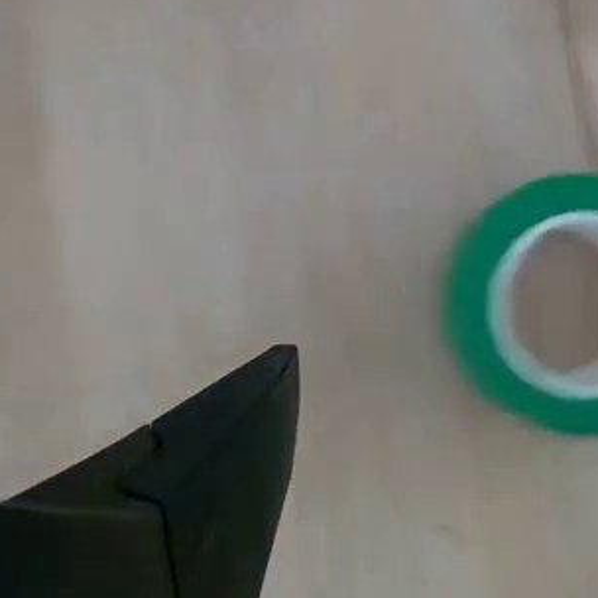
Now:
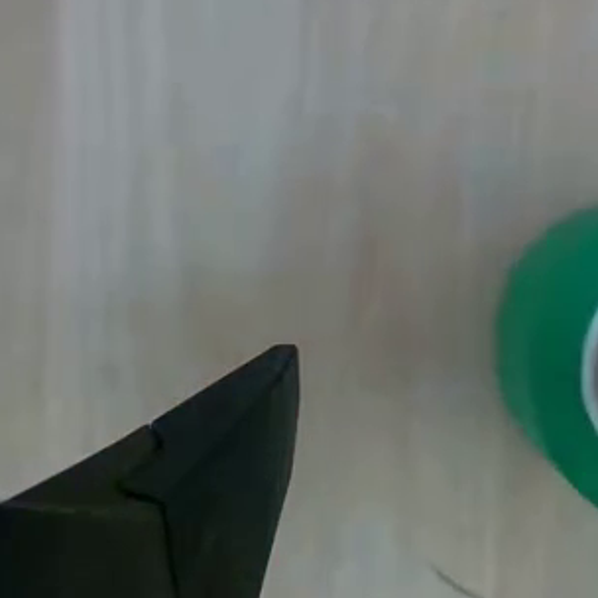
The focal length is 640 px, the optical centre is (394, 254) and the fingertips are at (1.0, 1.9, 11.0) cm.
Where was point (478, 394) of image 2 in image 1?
[435, 362]
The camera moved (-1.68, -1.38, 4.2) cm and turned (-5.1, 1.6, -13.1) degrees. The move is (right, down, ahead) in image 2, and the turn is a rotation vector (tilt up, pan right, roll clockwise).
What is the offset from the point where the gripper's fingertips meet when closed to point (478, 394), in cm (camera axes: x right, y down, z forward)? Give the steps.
Match in image 1: (435, 362)
Lens distortion: small
Without the rotation = (435, 362) rotated by (5.1, -1.6, 13.1) degrees = (398, 309)
Parallax in y = 309 - 394 = -85 px
Pixels from centre = 309 - 254 = 55 px
Depth = (focal length * move down - pixels from centre * move ahead) / parallax = (640 * (-1.38) - 55 * 4.2) / (-85) = (-883.2 - 231) / (-85) = -1114.2 / (-85) = 13.1 cm
Right of the camera = (x - centre x) * depth / focal length = (478 - 394) * 13.1 / 640 = 1.7 cm
Down from the camera = (y - centre y) * depth / focal length = (394 - 254) * 13.1 / 640 = 2.9 cm
From the fingertips = (right, down, depth) - fingertips = (1.7, 2.9, 13.1) - (1.0, 1.9, 11.0) = (0.7, 1.0, 2.1) cm
Between the fingers? no
